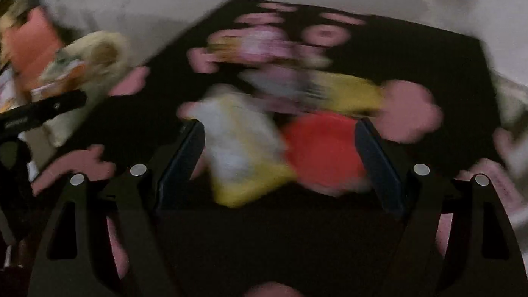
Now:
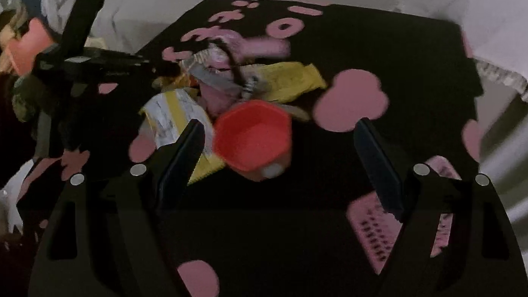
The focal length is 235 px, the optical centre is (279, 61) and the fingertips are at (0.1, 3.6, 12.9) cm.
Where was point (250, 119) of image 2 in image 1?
[320, 131]
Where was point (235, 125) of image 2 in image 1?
[308, 137]
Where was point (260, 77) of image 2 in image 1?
[324, 86]
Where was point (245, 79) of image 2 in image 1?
[311, 87]
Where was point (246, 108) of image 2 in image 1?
[319, 119]
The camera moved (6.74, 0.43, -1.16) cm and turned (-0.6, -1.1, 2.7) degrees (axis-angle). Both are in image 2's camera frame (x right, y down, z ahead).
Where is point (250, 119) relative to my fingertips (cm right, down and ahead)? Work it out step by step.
In image 1: (320, 131)
Lens distortion: small
Corrected for the turn = (320, 131) rotated by (0.6, 1.1, -2.7) degrees = (328, 126)
Shift in x = 328 - 250 = 78 px
Pixels from centre = 328 - 279 = 49 px
Depth = (focal length * move right - pixels from centre * move ahead) / shift = (235 * 6.74 - 49 * (-1.16)) / 78 = (1583.9 - (-56.84)) / 78 = 1640.74 / 78 = 21.0 cm
Right of the camera = (x - centre x) * depth / focal length = (250 - 279) * 21.0 / 235 = -2.6 cm
Down from the camera = (y - centre y) * depth / focal length = (119 - 61) * 21.0 / 235 = 5.2 cm
From the fingertips = (right, down, depth) - fingertips = (-2.6, 5.2, 21.0) - (0.1, 3.6, 12.9) = (-2.7, 1.6, 8.1) cm
Would closing now pinch that exact spot? no
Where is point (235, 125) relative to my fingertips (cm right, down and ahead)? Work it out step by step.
In image 1: (308, 137)
Lens distortion: small
Corrected for the turn = (308, 137) rotated by (0.6, 1.1, -2.7) degrees = (316, 133)
Shift in x = 316 - 235 = 81 px
Pixels from centre = 316 - 279 = 37 px
Depth = (focal length * move right - pixels from centre * move ahead) / shift = (235 * 6.74 - 37 * (-1.16)) / 81 = (1583.9 - (-42.92)) / 81 = 1626.82 / 81 = 20.1 cm
Right of the camera ~ -3.9 cm
Down from the camera ~ 5.7 cm
From the fingertips = (right, down, depth) - fingertips = (-3.9, 5.7, 20.1) - (0.1, 3.6, 12.9) = (-4.0, 2.1, 7.2) cm
Would closing now pinch that exact spot? no
